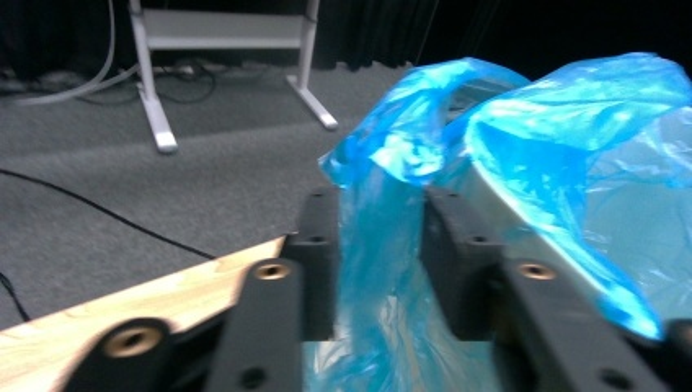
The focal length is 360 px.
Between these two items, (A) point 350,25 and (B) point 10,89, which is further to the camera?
(A) point 350,25

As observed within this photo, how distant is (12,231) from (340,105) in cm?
143.7

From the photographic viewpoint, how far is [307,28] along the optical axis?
171.4cm

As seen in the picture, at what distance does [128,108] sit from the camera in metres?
1.503

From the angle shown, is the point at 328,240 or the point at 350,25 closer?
the point at 328,240

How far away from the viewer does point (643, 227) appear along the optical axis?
0.615 feet

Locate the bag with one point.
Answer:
(555, 139)

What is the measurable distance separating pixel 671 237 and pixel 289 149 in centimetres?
145.9

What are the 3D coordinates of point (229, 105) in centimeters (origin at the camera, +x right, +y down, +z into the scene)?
(-56.5, -44.1, 169.9)

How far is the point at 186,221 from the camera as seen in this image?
116.5 centimetres

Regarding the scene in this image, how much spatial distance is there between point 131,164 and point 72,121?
0.347 m

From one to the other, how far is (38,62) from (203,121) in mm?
690

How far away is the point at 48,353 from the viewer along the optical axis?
11.60 inches

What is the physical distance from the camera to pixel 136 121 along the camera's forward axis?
146.1cm

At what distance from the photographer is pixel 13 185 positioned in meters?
1.112

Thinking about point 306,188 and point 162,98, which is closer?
point 306,188

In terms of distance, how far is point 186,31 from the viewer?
58.26 inches

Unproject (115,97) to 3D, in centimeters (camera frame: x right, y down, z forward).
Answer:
(-101.6, -43.8, 154.1)
